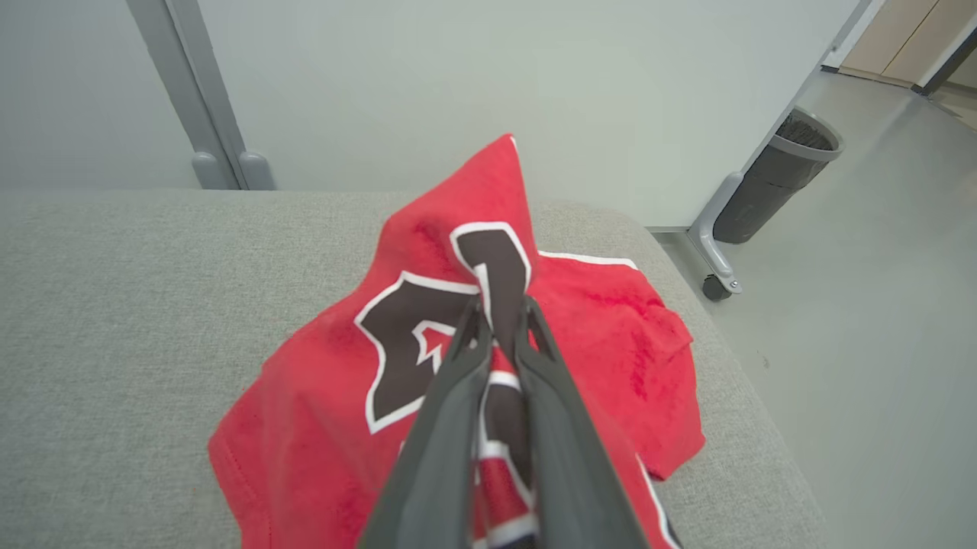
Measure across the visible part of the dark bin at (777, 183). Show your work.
Physical size: about 35.9 cm
Edge pixels: (733, 243), (823, 122)
Apparent size = sqrt((823 - 733)^2 + (243 - 122)^2) = 151 px
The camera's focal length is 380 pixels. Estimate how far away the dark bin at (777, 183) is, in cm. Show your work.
Depth = focal length * physical size / apparent size = 380 * 35.9 / 151 = 90.3 cm
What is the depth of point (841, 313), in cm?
89.9
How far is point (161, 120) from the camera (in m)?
0.53
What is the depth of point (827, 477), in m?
0.62
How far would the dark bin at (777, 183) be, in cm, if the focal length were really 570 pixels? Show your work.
Depth = focal length * physical size / apparent size = 570 * 35.9 / 151 = 135.5 cm
